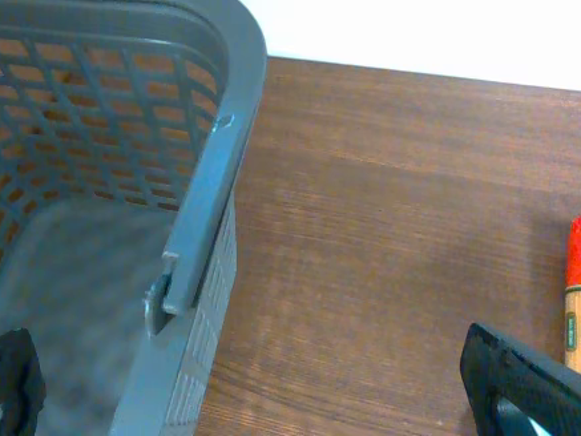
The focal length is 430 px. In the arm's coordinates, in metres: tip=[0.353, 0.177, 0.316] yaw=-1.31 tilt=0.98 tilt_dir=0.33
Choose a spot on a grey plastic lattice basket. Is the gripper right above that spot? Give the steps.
Grey plastic lattice basket: pixel (43, 92)
Spot straight below the gripper: (292, 420)
Error right in the image ~ -0.183 m
Error up in the image ~ 0.224 m
Image right, in the arm's axes = (cos(yaw), sin(yaw)) = (cos(-1.31), sin(-1.31)) = (0.258, -0.966)
Image up, in the arm's axes = (-sin(yaw), cos(yaw)) = (0.966, 0.258)
Move = error right * image right + error up * image up = -0.183 * (0.258, -0.966) + 0.224 * (0.966, 0.258) = (0.169, 0.235) m
Goal = tip + move = (0.353, 0.177) + (0.169, 0.235) = (0.522, 0.412) m
Distance to move = sqrt(0.169**2 + 0.235**2) = 0.289 m
Lined up (within 0.02 m)? 0.289 >= 0.02, so no
